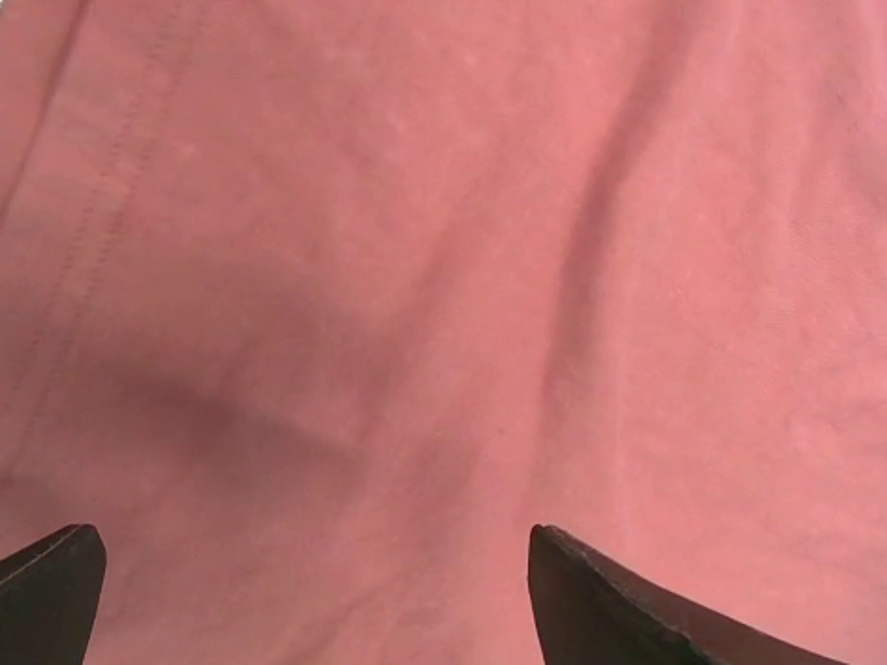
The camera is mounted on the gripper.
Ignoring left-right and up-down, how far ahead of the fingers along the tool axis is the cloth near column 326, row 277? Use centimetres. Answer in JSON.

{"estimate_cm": 6.3}

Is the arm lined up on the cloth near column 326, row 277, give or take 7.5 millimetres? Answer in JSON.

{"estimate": false}

